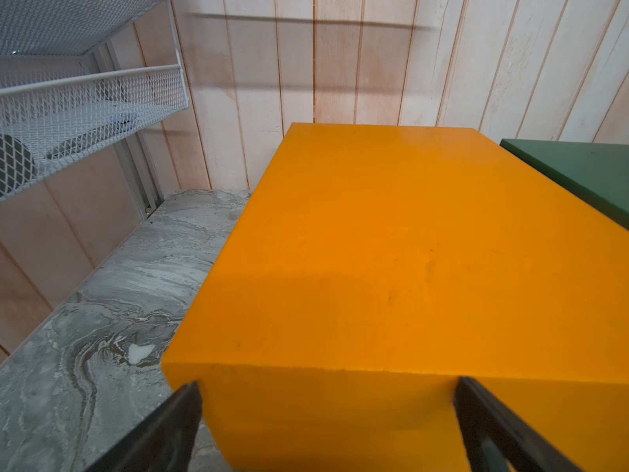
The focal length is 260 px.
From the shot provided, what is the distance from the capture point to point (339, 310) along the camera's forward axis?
10.7cm

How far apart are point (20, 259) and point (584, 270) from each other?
466mm

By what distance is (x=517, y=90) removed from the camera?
1.322 ft

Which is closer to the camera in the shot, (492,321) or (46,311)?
(492,321)

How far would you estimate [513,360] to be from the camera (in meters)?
0.088

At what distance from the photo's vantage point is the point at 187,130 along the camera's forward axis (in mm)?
437

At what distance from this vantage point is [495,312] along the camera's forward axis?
104 mm

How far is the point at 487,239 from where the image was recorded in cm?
14.3

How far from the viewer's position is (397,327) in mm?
100

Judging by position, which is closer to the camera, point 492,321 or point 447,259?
point 492,321

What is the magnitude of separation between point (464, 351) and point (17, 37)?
0.395 m

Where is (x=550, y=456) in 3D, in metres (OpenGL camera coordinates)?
(0.055, -0.048, -0.057)

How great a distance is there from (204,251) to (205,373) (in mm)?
268

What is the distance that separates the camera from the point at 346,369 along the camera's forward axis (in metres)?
0.087

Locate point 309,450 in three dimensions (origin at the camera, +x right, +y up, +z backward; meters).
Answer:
(-0.002, -0.092, -0.120)

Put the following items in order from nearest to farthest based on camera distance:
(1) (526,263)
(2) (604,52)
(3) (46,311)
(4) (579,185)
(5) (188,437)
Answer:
1. (5) (188,437)
2. (1) (526,263)
3. (4) (579,185)
4. (3) (46,311)
5. (2) (604,52)

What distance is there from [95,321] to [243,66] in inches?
13.63

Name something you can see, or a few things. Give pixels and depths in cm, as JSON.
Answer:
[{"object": "orange box", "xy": [407, 246], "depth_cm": 14.0}]
